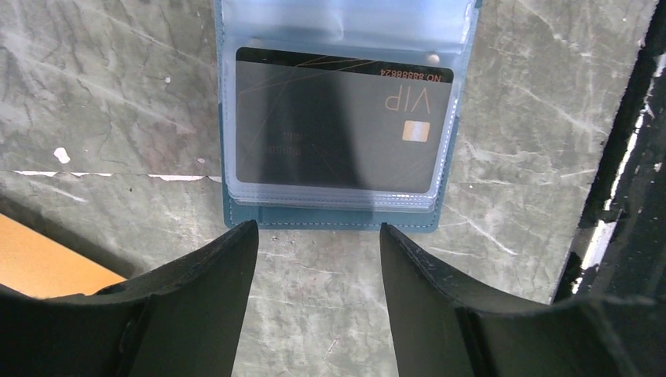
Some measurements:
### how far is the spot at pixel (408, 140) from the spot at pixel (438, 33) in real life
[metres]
~0.043 m

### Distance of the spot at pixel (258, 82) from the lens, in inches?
~5.1 in

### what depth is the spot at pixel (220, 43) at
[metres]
~0.132 m

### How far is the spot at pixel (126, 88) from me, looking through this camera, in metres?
~0.141 m

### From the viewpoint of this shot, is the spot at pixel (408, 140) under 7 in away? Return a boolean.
true

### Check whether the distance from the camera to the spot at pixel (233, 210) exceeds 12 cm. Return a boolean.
true

